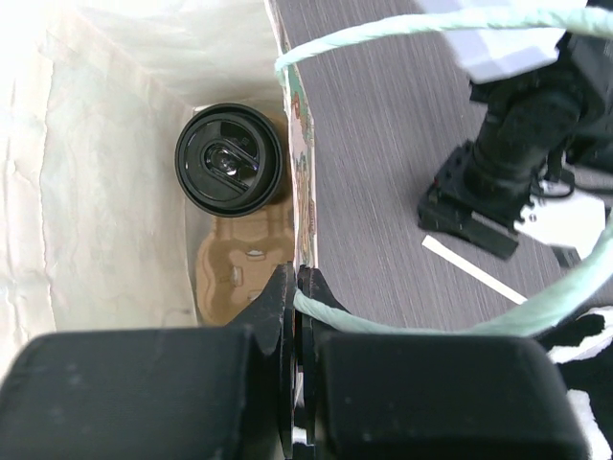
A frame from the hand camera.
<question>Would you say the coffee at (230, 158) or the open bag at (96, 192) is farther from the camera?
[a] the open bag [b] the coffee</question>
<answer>b</answer>
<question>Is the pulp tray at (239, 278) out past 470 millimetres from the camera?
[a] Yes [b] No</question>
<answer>b</answer>
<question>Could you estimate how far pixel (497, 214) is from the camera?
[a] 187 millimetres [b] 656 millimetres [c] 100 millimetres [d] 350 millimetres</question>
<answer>d</answer>
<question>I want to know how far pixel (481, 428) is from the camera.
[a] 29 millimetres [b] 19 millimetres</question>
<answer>a</answer>
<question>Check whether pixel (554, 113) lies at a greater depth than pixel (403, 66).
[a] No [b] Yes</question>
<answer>a</answer>
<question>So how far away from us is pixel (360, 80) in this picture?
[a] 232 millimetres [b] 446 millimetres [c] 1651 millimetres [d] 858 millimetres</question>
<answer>b</answer>
